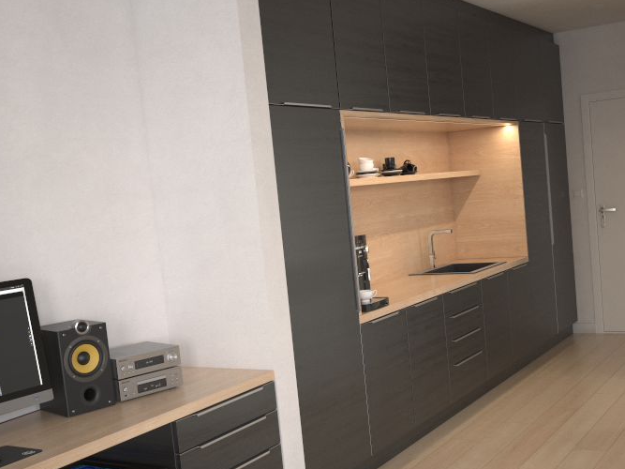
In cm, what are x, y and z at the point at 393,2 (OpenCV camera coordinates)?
(46, -130, 471)

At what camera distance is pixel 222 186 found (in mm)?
3670

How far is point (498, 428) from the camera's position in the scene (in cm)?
487

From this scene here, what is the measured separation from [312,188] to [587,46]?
4.28 m

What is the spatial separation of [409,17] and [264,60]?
1504 millimetres

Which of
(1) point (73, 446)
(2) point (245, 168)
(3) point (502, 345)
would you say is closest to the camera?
(1) point (73, 446)

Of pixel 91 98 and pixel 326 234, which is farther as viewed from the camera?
pixel 326 234

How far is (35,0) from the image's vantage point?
3.43m

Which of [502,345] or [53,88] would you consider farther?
[502,345]

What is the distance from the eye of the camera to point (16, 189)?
10.8ft

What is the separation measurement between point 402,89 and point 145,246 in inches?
70.6

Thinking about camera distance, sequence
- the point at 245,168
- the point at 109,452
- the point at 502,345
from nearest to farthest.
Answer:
the point at 109,452 → the point at 245,168 → the point at 502,345

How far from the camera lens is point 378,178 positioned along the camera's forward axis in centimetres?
515

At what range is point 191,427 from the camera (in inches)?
125

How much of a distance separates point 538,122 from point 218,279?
3.92 meters

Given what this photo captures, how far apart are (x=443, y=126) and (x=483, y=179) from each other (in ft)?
2.92

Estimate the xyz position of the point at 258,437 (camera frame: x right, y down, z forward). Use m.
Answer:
(-0.23, 0.86, 3.50)

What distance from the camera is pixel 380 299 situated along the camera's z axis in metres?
4.49

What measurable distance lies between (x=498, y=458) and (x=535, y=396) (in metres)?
1.25

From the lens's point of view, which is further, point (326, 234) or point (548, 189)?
point (548, 189)

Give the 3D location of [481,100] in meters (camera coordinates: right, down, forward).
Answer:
(1.17, -0.92, 5.73)

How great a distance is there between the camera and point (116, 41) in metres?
3.78

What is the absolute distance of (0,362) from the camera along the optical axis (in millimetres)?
3001
